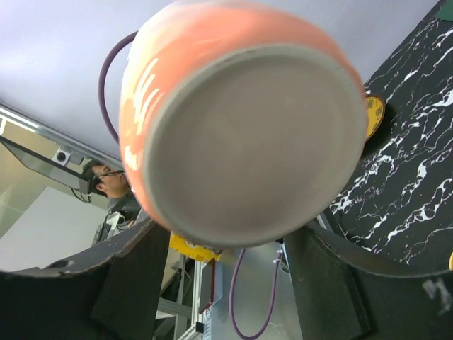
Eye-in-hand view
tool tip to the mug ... 8.1 centimetres.
